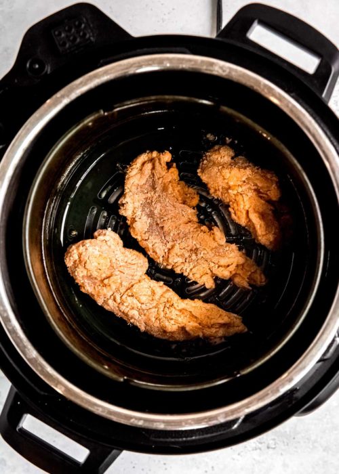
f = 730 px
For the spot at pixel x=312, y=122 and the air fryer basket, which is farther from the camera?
air fryer basket
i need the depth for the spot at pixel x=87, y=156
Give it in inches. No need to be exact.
20
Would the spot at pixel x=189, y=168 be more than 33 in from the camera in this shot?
no
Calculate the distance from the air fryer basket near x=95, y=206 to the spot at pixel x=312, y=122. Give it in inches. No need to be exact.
7
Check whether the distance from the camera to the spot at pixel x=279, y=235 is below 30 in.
yes
